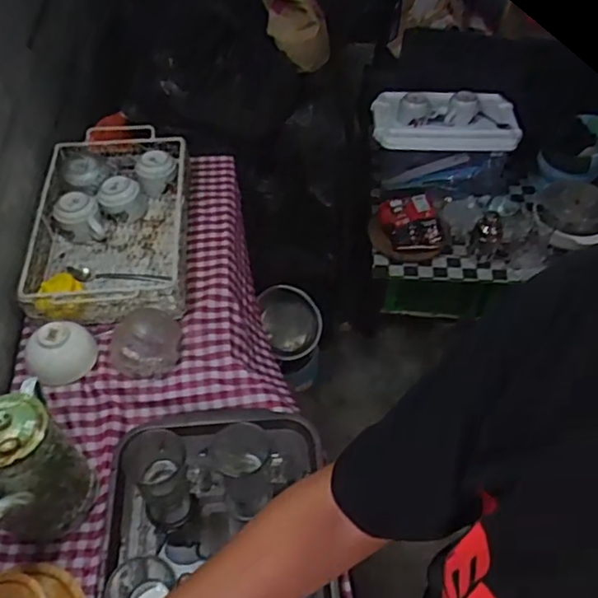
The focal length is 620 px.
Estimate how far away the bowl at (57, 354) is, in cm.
97.2
